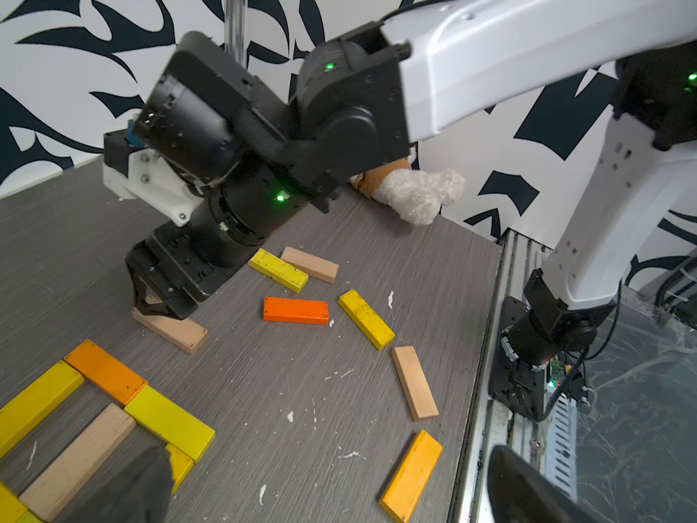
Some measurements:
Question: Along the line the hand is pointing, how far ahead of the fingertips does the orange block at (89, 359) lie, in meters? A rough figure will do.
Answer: 0.22

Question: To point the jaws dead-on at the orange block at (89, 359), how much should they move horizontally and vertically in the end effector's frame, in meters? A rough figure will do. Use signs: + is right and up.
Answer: [-0.25, -0.14]

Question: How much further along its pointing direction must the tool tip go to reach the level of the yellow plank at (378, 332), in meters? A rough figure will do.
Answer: 0.32

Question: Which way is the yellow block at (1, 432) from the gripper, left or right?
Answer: left

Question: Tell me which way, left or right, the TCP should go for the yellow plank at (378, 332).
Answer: right

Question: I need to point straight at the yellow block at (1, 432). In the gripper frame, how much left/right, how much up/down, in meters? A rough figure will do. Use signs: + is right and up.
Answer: [-0.29, -0.16]

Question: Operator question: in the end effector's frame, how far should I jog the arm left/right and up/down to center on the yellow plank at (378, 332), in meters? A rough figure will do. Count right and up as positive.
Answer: [0.08, -0.18]

